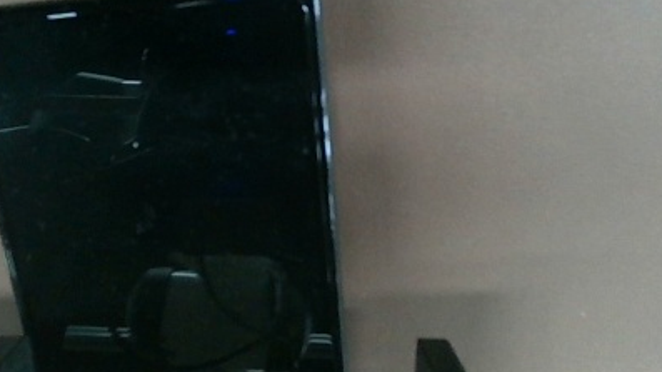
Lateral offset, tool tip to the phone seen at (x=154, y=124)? 1.4 cm to the left
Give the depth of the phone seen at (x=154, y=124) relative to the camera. roughly 13.2 cm
